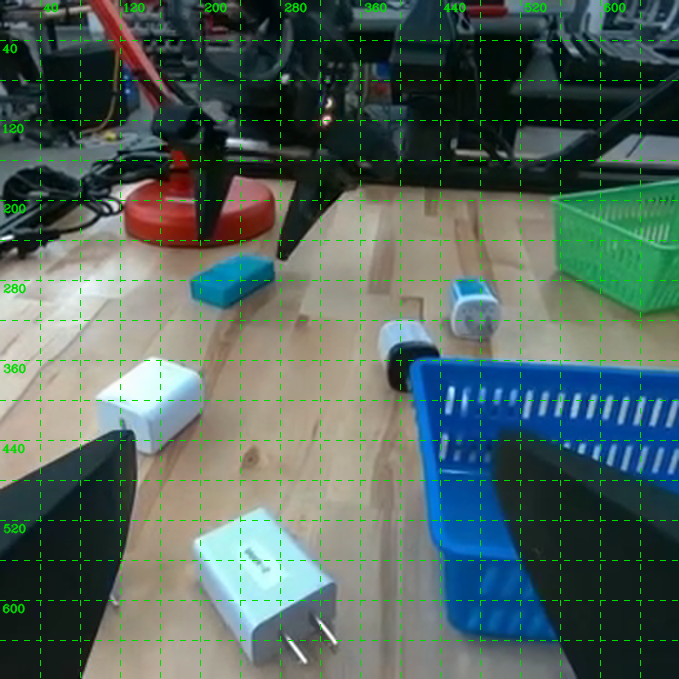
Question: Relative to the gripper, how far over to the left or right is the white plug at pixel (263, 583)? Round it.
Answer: 1 cm to the left

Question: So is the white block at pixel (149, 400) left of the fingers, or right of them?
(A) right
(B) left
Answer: (B) left

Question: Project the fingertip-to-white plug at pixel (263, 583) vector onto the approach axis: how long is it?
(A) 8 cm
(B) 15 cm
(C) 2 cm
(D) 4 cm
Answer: (A) 8 cm

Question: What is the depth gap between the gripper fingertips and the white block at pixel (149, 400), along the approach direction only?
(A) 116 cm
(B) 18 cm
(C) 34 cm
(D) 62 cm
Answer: (B) 18 cm

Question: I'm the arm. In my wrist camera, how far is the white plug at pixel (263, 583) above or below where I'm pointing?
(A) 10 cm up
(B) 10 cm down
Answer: (B) 10 cm down

